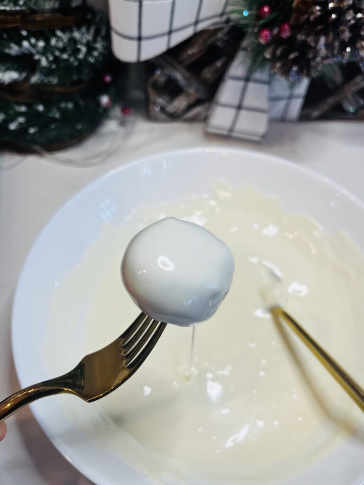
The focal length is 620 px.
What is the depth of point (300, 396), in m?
0.25
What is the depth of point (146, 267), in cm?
21.2
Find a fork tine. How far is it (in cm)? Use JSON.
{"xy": [147, 347], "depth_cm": 22.5}
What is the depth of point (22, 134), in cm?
31.6
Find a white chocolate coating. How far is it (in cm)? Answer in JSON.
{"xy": [177, 271], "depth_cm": 21.0}
